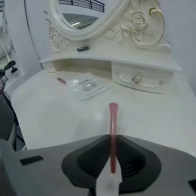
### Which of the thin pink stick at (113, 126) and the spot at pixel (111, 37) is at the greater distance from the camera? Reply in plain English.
I'd go with the spot at pixel (111, 37).

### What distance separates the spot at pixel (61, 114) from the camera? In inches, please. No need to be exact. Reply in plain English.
8 inches.

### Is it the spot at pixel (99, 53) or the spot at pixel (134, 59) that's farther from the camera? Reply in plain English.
The spot at pixel (99, 53), by depth.

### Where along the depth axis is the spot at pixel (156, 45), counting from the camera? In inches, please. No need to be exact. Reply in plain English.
Roughly 7 inches.

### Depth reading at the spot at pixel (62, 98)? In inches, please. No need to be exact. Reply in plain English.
About 9 inches from the camera.

